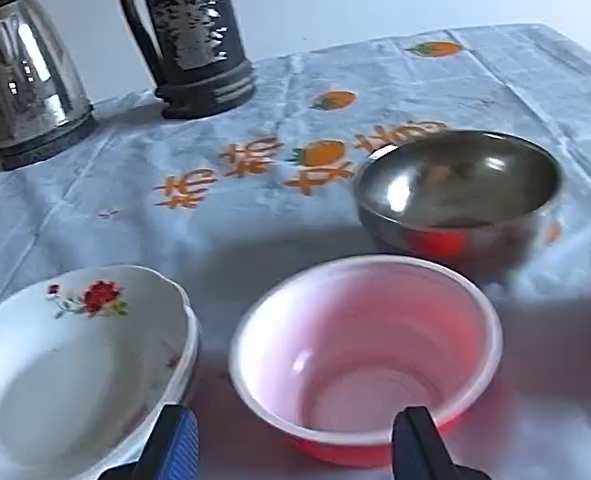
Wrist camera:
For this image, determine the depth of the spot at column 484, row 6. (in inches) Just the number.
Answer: 71
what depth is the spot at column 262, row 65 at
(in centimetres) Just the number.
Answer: 86
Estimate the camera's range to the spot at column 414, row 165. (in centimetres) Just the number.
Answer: 37
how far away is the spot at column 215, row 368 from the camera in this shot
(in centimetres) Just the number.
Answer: 32
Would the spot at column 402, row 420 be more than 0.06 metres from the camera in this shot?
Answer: Yep
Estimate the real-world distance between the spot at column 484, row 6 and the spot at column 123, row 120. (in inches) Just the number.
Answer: 60
